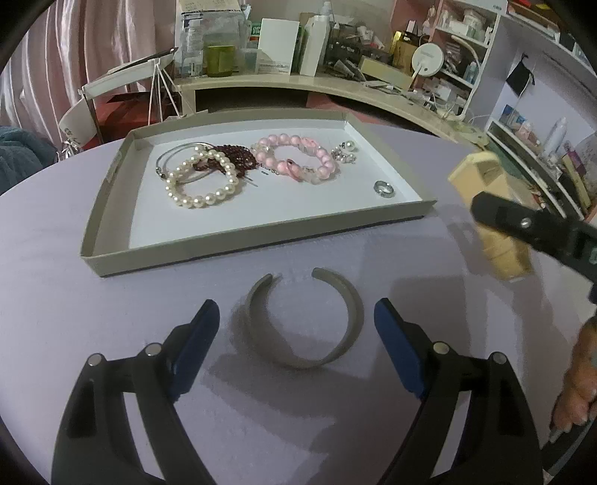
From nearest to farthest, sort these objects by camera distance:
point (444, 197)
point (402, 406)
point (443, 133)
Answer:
point (402, 406), point (444, 197), point (443, 133)

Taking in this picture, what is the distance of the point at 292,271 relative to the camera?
5.98 inches

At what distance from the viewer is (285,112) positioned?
260 mm

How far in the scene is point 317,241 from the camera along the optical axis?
170 millimetres

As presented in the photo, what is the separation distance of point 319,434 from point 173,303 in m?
0.116

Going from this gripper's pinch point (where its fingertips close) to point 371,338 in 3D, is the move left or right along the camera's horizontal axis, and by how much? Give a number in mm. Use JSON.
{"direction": "right", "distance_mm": 46}

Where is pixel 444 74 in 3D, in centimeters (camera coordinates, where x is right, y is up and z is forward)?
(60.3, 69.3, 59.3)

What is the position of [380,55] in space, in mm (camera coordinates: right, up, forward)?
(361, 821, 697)

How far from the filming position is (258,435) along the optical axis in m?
0.088

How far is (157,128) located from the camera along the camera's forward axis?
212mm

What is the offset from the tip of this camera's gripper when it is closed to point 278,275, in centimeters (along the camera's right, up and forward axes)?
(-1.2, 1.4, 1.8)

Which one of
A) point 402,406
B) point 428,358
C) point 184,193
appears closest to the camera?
point 428,358

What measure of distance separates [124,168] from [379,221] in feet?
0.833

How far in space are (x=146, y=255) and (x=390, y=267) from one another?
0.568 ft

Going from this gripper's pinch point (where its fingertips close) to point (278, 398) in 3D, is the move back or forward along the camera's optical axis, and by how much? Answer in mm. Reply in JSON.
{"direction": "back", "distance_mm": 28}

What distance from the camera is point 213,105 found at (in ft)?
1.698

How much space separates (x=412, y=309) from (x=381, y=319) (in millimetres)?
65

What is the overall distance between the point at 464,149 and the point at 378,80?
0.498 metres

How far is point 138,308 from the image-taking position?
11.7cm

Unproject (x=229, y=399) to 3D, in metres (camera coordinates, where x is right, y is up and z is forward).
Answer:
(-0.037, -0.083, 0.098)

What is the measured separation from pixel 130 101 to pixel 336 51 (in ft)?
2.469

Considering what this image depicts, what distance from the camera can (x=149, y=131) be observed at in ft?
0.685

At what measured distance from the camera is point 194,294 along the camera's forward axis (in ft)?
0.429

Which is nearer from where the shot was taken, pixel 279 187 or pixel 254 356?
pixel 254 356

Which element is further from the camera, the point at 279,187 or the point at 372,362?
the point at 279,187

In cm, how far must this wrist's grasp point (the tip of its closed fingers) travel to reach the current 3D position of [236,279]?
4.2

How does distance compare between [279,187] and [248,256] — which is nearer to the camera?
[248,256]
